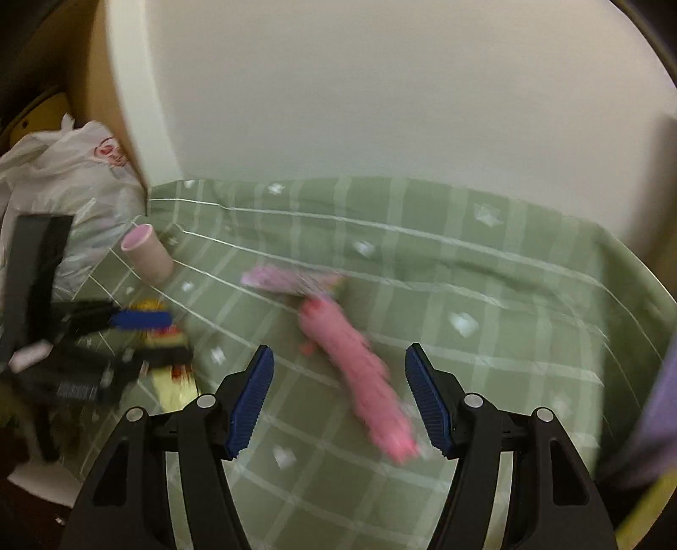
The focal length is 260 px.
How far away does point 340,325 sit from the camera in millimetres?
205

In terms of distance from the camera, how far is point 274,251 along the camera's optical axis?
0.886 feet

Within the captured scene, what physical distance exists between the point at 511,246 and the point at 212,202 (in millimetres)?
344

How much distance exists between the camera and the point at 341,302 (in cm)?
22.9

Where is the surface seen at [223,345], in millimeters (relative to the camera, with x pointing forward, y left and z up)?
(224, 108, -57)

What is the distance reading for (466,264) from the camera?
17.6cm

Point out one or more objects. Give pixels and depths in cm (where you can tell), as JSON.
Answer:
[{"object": "yellow wrapper", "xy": [174, 381], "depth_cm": 16.0}, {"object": "white plastic bag", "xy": [64, 178]}, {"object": "blurred pink toy", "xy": [360, 372], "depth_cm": 17.8}]

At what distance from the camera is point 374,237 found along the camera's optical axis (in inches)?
8.21

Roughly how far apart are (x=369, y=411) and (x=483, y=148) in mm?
207

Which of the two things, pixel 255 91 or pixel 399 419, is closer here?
pixel 399 419

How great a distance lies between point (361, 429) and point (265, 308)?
14.4 centimetres

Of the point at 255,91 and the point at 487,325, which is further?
the point at 255,91

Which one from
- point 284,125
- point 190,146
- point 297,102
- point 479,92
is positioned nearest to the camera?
point 479,92

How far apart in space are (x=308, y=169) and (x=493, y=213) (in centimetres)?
17.2

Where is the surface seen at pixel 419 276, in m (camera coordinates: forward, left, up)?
(0.201, -0.063, 0.006)

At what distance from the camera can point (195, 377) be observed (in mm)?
202

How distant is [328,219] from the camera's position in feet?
0.74

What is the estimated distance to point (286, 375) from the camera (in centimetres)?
20.5
